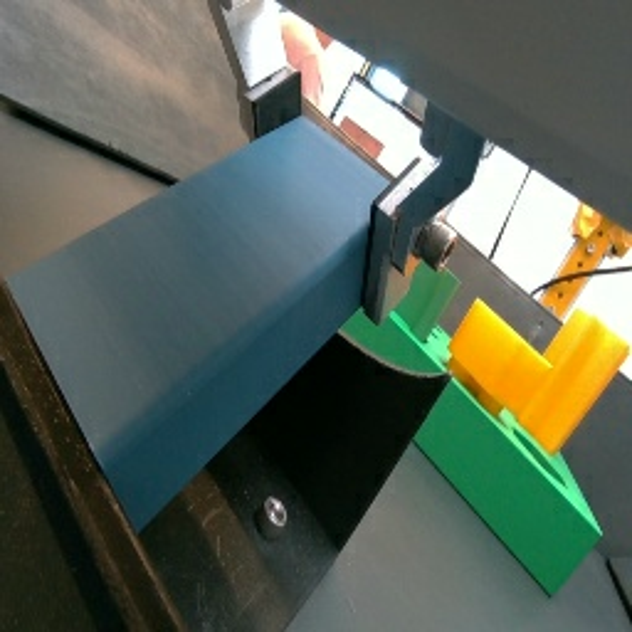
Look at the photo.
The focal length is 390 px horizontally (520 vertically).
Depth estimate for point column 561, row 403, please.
14.0 inches.
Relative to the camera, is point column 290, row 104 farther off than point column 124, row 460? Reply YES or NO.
YES.
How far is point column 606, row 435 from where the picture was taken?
18.3 inches.
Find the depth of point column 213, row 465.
5.5 inches.
